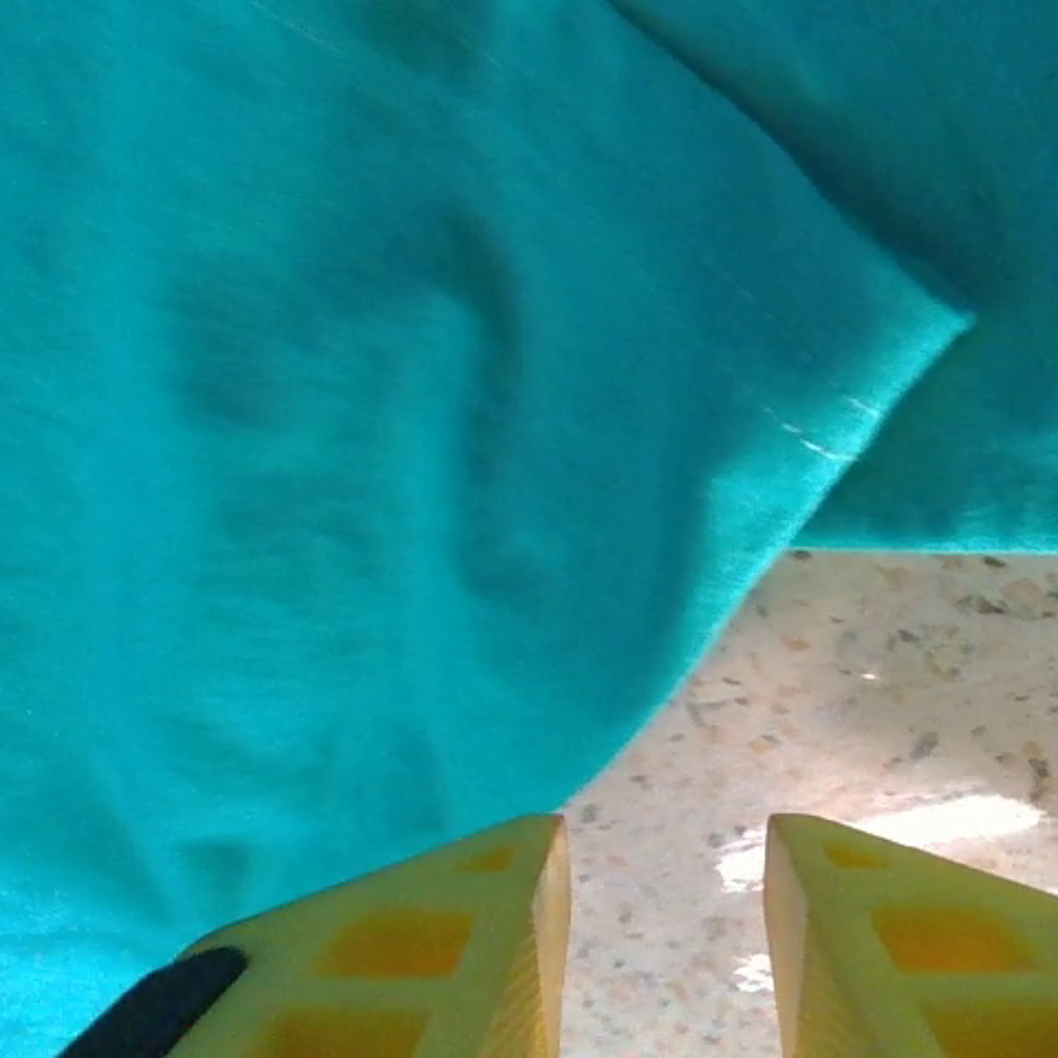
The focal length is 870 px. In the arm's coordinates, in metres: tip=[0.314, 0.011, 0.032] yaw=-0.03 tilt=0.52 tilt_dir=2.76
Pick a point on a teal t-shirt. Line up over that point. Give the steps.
Teal t-shirt: at (918, 292)
Spot straight below the gripper: (747, 759)
Offset right in the image ≈ 0.019 m
Offset up in the image ≈ 0.059 m
Image right, in the arm's axes = (cos(yaw), sin(yaw)) = (cos(-0.03), sin(-0.03)) = (1.000, -0.030)
Image up, in the arm's axes = (-sin(yaw), cos(yaw)) = (0.030, 1.000)
Move = offset right × image right + offset up × image up = 0.019 × (1.000, -0.030) + 0.059 × (0.030, 1.000) = (0.021, 0.058) m
Target = tip + move = (0.314, 0.011) + (0.021, 0.058) = (0.335, 0.069) m
Distance to move = √(0.021² + 0.058²) = 0.062 m
Lined up already (within 0.02 m)? 0.062 ≥ 0.02, so no
